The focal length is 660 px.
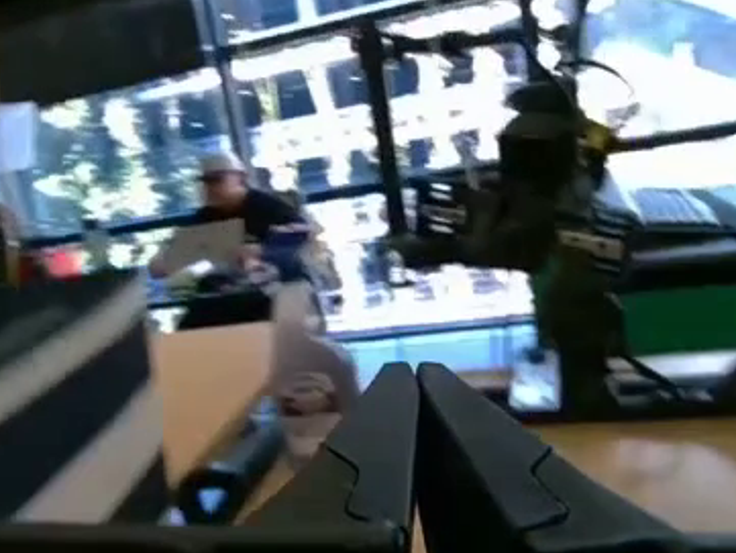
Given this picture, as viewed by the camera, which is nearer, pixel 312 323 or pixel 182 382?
pixel 312 323

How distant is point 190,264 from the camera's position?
2.581 metres

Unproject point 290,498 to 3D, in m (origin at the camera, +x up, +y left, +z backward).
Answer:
(-0.021, 0.007, -0.063)

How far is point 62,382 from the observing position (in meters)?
0.448

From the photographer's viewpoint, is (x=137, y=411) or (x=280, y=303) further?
(x=280, y=303)

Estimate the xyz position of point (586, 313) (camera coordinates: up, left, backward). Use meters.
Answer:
(-0.039, -0.231, -0.717)

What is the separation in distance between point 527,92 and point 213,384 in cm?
68.1

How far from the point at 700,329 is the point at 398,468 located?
1.174 metres

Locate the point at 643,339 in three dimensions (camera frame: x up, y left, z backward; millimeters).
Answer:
(-107, -463, -1138)

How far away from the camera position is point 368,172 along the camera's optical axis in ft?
11.319

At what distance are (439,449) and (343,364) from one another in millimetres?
662

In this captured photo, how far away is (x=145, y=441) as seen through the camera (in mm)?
581

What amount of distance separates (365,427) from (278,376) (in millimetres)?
667

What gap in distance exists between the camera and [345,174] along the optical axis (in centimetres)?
346.5

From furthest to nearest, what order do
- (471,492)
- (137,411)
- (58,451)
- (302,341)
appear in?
1. (302,341)
2. (137,411)
3. (58,451)
4. (471,492)

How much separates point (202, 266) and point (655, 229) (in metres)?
1.742

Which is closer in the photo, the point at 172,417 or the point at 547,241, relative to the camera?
the point at 547,241

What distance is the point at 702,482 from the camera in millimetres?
608

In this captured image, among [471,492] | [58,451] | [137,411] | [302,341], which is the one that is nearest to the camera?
[471,492]

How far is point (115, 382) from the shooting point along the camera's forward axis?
1.722 ft

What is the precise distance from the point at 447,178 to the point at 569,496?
515 mm

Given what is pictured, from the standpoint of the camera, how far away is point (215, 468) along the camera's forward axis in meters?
0.716

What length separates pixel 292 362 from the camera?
728 mm
